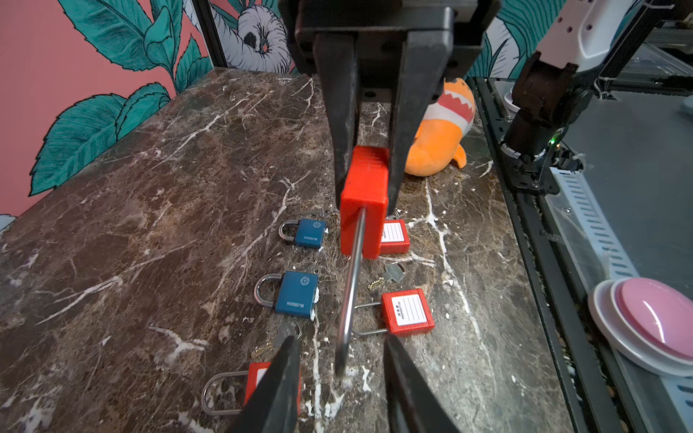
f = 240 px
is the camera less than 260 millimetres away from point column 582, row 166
Nope
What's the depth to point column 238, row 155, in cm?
44.7 centimetres, roughly.
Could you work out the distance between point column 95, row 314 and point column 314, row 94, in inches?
About 21.0 inches.
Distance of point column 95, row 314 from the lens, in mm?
Its depth is about 270 millimetres.
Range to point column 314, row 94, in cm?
Point column 314, row 94 sits about 59.1 centimetres away.
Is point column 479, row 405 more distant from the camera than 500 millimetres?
Nope
